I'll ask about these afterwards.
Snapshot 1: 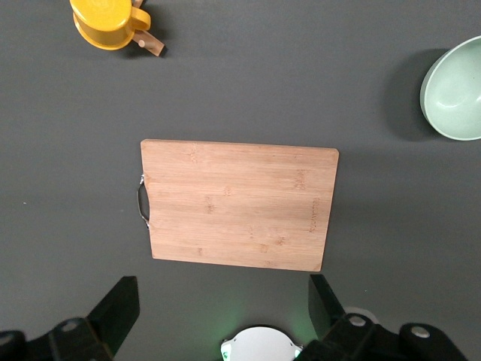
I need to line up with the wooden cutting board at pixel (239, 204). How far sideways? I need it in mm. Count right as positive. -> 4
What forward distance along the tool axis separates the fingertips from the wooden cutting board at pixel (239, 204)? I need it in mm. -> 356
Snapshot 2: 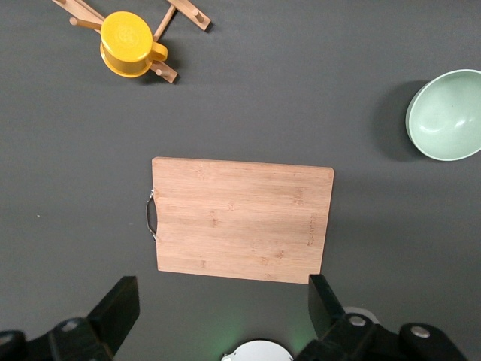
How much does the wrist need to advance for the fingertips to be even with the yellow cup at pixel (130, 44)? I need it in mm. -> 252
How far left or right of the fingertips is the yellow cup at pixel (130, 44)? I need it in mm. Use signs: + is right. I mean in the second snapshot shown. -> -144
